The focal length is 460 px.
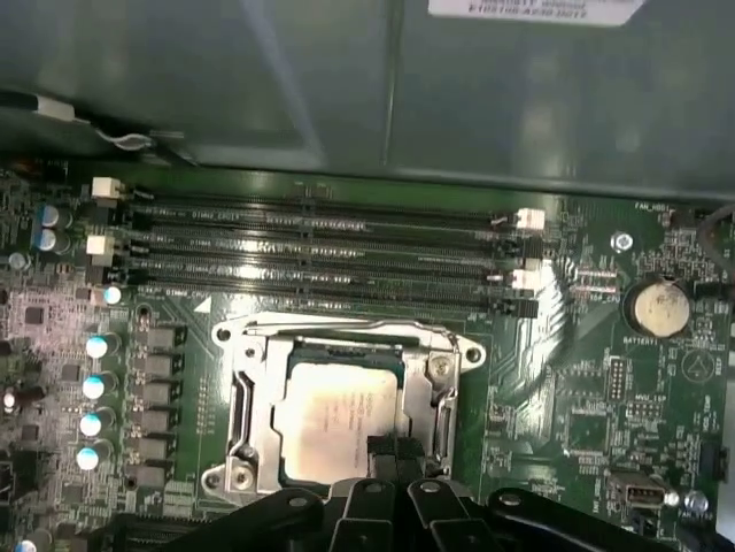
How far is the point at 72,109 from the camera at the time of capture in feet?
0.437

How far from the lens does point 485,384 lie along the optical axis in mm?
172

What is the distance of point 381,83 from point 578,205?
10.7cm

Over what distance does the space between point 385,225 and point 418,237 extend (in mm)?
13

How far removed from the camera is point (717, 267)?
0.169m

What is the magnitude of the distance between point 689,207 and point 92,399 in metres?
0.240

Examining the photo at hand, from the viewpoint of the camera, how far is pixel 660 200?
0.558 ft

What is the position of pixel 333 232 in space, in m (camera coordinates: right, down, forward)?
(-0.013, -0.018, 0.171)

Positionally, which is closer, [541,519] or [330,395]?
[541,519]

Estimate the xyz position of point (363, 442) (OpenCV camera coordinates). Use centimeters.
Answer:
(-0.1, 5.8, 16.5)

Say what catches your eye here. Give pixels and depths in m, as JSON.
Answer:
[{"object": "cpu", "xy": [345, 419], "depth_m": 0.165}, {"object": "motherboard", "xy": [551, 380], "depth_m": 0.171}]

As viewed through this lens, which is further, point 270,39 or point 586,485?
point 586,485

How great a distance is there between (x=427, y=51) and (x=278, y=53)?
29 millimetres

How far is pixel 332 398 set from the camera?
0.541 feet

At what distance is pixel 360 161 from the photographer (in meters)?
0.158

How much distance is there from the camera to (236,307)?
6.81 inches

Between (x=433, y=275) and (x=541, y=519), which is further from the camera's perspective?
(x=433, y=275)

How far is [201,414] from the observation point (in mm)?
173
